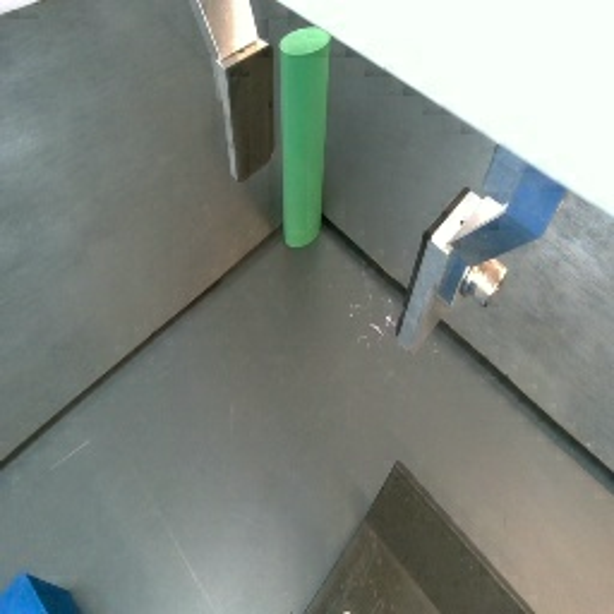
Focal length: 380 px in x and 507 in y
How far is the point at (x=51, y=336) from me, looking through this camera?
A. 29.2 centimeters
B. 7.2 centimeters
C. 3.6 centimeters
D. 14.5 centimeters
A

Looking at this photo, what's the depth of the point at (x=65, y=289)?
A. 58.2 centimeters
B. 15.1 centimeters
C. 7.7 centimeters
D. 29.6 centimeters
D

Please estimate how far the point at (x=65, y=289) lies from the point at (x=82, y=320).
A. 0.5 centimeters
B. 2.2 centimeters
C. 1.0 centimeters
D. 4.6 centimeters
B

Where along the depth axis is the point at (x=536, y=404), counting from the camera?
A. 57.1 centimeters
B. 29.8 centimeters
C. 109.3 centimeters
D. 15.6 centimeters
B

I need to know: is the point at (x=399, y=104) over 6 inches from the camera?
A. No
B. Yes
B

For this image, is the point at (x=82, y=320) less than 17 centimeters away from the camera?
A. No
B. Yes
A

